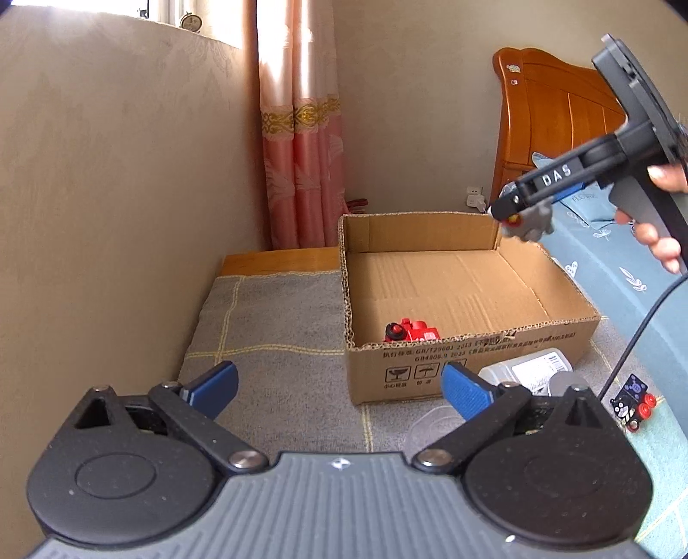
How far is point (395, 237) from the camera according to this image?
1.466 ft

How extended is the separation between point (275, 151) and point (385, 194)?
85.3 cm

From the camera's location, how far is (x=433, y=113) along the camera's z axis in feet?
3.857

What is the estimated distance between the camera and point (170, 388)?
92 mm

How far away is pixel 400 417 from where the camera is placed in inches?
10.34

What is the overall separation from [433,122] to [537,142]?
1.539ft

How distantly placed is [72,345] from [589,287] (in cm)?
103.4

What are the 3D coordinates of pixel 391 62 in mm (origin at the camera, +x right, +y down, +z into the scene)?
(205, -916, 1049)

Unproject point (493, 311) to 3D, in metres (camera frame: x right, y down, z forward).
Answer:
(0.179, 0.026, 0.343)

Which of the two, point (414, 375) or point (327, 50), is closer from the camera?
point (414, 375)

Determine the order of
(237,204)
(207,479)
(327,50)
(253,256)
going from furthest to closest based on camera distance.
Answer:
(327,50) → (237,204) → (253,256) → (207,479)

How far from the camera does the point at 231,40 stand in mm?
489

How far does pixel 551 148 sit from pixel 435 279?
3.929 ft

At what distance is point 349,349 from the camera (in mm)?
228

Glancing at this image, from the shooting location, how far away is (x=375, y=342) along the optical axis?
0.313m

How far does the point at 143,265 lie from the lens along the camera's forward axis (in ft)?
0.842

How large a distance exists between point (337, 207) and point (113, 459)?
41.76 inches

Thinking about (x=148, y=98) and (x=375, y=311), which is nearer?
(x=148, y=98)

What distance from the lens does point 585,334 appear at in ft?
0.792

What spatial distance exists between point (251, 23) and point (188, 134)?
42.2 cm

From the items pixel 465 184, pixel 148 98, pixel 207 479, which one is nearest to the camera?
pixel 207 479

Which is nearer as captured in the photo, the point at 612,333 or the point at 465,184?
the point at 612,333

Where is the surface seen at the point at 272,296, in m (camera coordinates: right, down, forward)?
(-0.084, 0.009, 0.394)
